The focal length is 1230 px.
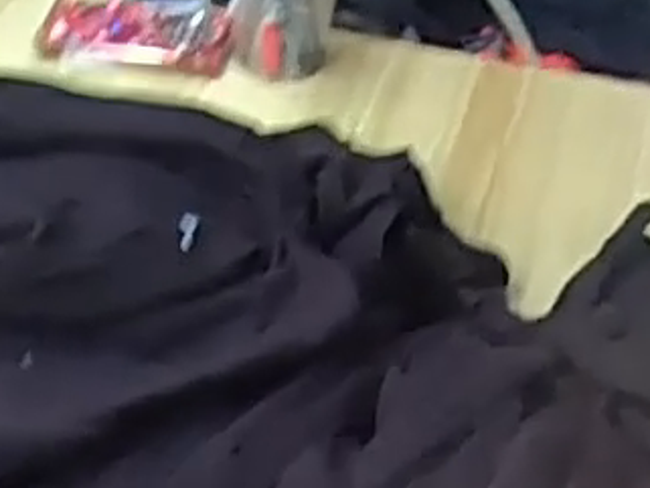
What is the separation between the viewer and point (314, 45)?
3.364 ft

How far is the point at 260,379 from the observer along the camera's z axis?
1.991ft

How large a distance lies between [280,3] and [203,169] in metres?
0.33

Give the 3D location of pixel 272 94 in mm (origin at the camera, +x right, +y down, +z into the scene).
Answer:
(-44, -123, 1012)

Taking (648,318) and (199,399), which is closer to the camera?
(199,399)

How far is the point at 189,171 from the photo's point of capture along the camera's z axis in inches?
26.72

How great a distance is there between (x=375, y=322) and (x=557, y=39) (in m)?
0.63

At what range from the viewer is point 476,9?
47.47 inches

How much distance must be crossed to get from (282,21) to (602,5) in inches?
17.10

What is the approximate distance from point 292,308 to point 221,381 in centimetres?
7.4

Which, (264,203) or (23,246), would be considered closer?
(23,246)

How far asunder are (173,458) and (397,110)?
455mm

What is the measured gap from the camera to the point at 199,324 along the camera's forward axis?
625 mm

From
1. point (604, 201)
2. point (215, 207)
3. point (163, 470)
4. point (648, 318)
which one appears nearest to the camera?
point (163, 470)

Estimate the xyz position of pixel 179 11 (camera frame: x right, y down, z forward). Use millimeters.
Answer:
(-126, -202, 1055)

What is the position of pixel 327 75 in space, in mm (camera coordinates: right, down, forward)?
(1, -138, 1016)

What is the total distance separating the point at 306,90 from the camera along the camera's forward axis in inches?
39.93

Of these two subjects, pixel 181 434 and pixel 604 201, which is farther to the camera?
pixel 604 201

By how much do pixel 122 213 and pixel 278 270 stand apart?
0.303ft

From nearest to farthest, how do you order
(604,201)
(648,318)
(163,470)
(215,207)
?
(163,470) < (215,207) < (648,318) < (604,201)

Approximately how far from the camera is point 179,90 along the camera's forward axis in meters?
1.00

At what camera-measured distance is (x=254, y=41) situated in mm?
1002

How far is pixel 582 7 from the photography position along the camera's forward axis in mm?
1274
